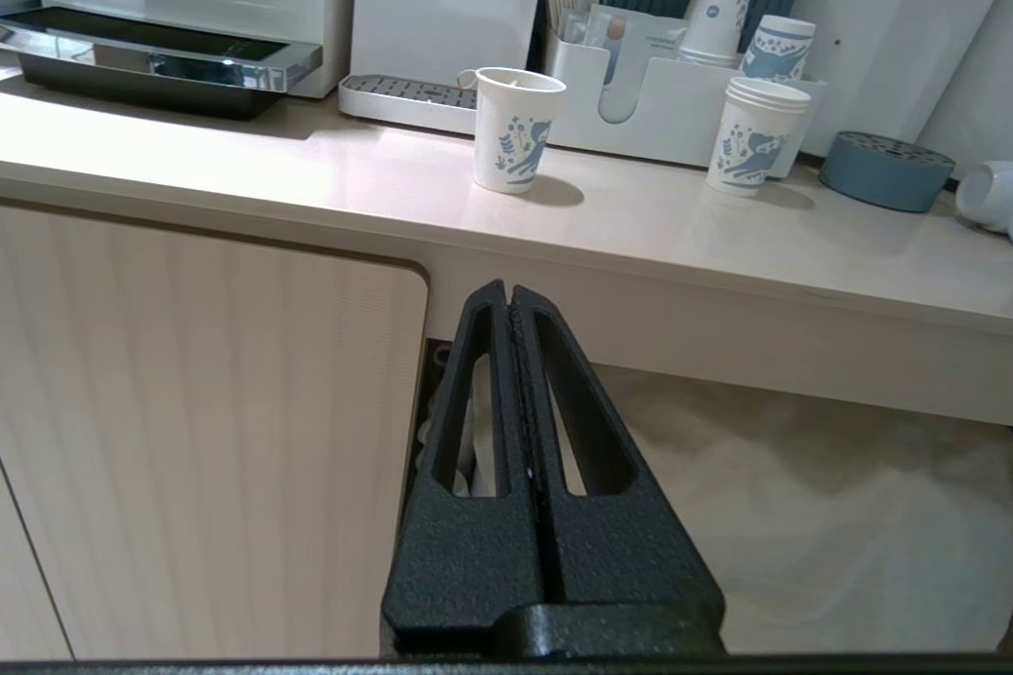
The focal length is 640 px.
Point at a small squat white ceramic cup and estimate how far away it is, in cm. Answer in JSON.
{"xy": [519, 93], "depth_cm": 48.8}
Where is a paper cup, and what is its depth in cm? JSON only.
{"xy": [706, 6], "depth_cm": 66.8}
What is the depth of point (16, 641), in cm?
82.4
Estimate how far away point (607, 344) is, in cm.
52.4
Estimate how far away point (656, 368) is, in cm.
53.6
